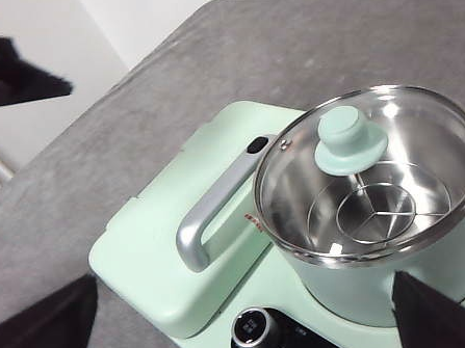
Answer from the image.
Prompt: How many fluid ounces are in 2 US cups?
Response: There are 16 US fluid ounces in 2 US cups.

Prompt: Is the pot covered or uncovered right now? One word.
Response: Covered

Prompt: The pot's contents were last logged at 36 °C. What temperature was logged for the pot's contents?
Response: 36 °C

Prompt: Measure how far the spot seen at (371,188) is from the gripper's fingertips. Answer in millimeters. Digits only.
Response: 234

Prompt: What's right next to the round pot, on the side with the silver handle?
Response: A mint green rectangular lid

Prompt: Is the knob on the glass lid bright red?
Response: No, it's pale green

